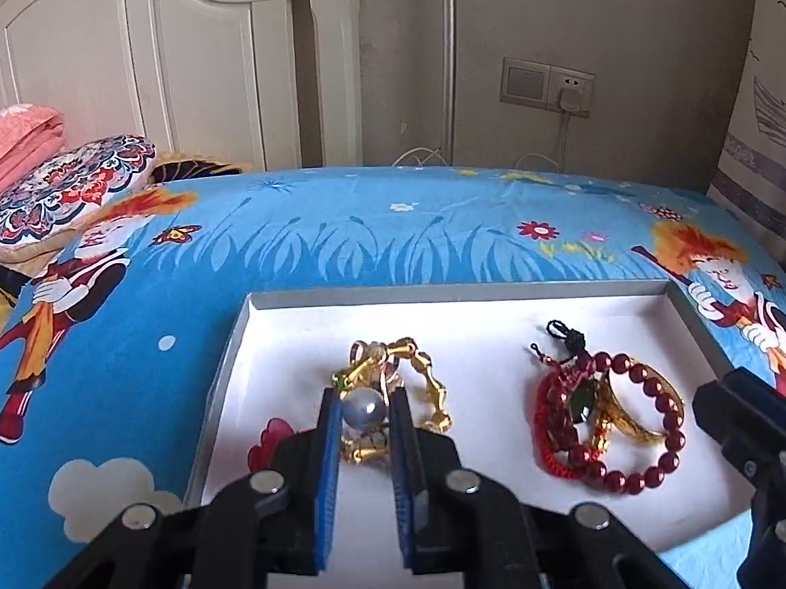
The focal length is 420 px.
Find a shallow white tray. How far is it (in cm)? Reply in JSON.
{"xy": [289, 340], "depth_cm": 24.8}
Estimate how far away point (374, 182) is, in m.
0.43
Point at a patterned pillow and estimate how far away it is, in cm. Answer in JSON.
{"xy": [39, 214], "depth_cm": 50.7}
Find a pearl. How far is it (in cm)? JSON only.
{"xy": [361, 408], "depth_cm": 12.2}
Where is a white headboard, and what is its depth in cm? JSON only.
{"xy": [122, 26], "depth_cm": 68.6}
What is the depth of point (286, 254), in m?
0.34
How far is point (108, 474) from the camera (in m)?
0.18
